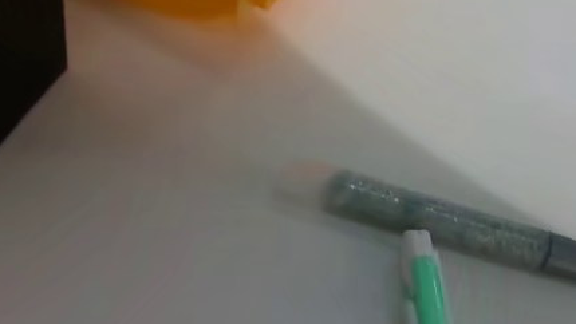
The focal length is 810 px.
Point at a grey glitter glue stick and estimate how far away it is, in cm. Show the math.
Location: (350, 194)
Endpoints: (451, 248), (463, 207)
Size in the image = √((463 − 451)² + (248 − 207)²) = 43 px
True size ≈ 1.5 cm
Depth = focal length × true size ÷ size in the image = 810 × 1.5 ÷ 43 = 28.3 cm
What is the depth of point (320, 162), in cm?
30.3
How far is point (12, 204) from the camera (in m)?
0.263
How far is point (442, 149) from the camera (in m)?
0.321
